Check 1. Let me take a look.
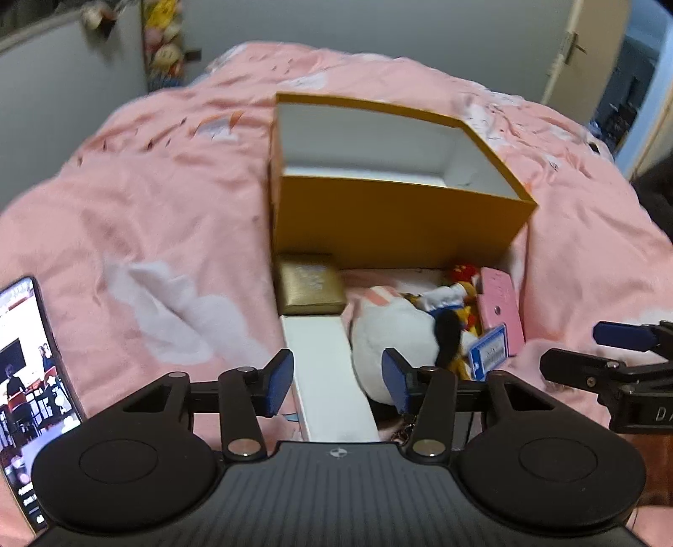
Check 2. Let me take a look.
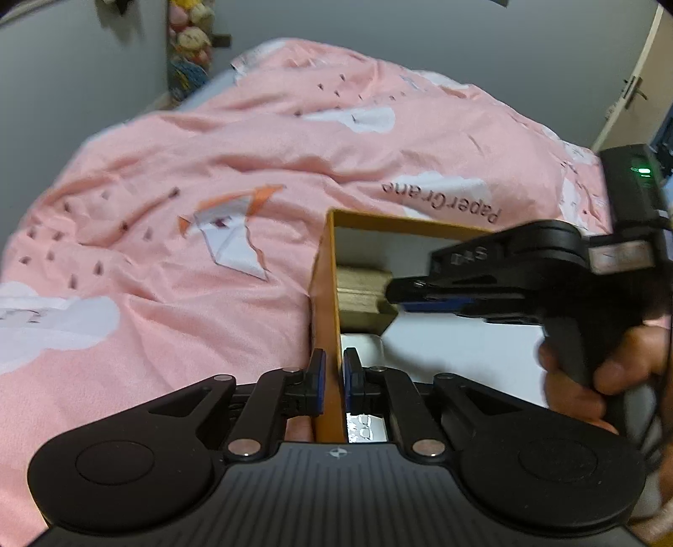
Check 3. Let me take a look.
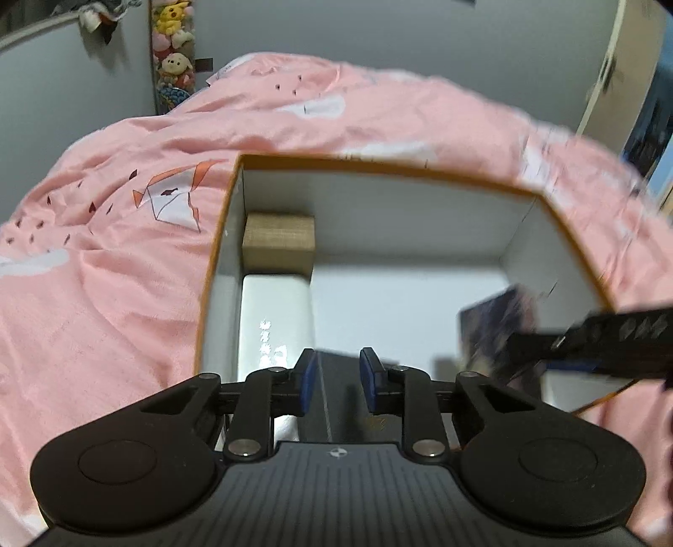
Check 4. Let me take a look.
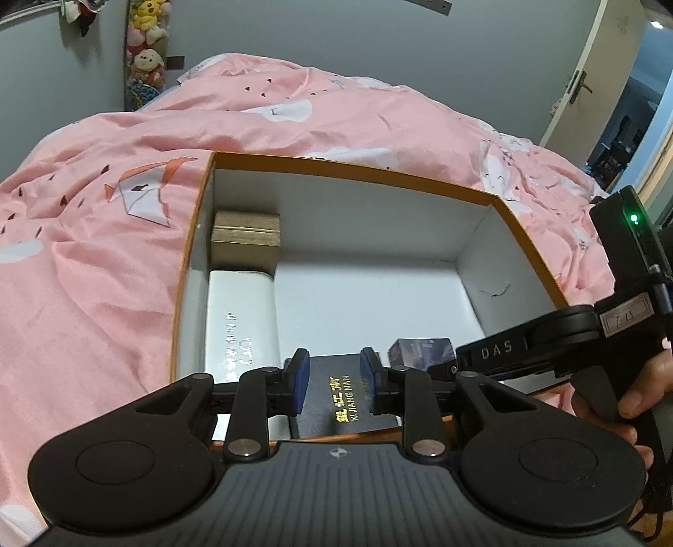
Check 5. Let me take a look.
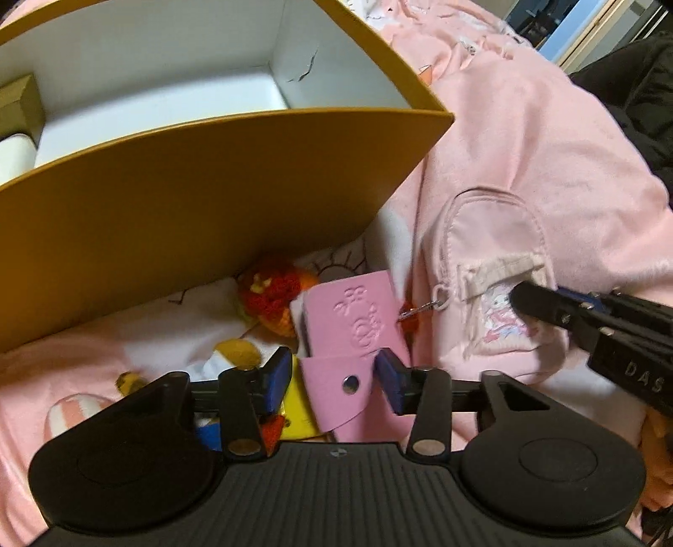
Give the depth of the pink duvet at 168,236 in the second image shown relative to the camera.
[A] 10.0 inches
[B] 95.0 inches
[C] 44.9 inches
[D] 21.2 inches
[A]
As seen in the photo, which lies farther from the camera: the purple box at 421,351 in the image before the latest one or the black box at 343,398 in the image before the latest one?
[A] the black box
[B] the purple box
[B]
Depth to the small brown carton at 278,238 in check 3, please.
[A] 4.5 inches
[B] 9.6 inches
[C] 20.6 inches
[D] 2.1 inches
[B]
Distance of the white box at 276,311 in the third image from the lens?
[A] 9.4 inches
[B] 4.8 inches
[A]
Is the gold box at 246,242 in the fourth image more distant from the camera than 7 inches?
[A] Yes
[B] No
[A]
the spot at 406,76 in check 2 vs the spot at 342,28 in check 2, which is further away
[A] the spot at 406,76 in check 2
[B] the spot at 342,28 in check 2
[B]
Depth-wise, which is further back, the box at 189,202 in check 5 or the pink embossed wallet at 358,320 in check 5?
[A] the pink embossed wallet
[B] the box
[A]
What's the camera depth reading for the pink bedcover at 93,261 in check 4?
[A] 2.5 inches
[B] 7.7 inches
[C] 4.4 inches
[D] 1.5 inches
[B]
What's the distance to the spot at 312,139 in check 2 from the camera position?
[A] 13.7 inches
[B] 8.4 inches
[A]
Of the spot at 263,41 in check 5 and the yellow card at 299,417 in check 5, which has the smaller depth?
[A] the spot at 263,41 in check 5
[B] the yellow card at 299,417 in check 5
[B]
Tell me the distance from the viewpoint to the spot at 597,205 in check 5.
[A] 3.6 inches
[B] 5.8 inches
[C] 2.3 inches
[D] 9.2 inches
[B]
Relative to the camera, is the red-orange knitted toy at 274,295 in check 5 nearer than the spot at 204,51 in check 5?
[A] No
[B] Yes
[B]
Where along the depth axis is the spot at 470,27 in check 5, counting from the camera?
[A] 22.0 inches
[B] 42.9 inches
[A]
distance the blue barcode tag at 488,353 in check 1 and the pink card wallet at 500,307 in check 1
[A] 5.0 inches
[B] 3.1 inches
[B]
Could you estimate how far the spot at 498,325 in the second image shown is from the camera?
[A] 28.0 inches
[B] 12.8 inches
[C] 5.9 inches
[B]
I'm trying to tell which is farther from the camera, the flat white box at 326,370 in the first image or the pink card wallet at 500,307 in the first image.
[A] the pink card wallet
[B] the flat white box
[A]
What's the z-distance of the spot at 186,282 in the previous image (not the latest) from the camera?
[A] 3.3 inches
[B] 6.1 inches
[B]
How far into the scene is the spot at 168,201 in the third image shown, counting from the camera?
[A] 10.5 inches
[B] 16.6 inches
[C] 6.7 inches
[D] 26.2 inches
[A]
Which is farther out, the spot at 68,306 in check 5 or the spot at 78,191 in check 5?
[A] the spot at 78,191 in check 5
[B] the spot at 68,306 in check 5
[B]
